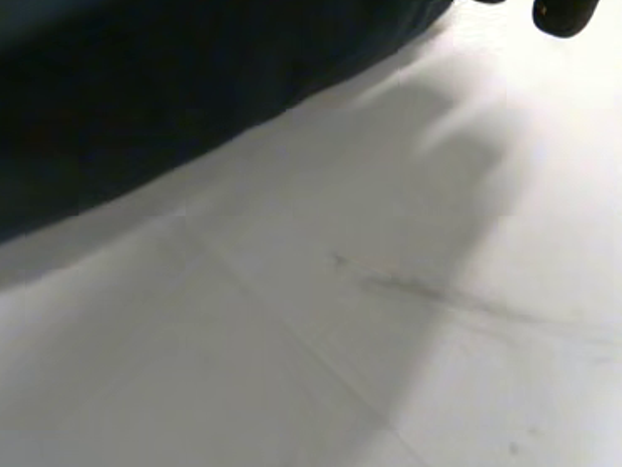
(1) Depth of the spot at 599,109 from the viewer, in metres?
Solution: ~0.237 m.
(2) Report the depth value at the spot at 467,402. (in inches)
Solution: ~5.3 in.
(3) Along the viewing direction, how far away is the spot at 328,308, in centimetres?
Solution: ~13.6 cm.
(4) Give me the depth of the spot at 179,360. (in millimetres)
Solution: ~117 mm.
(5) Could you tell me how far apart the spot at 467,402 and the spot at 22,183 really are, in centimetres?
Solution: ~9.7 cm.
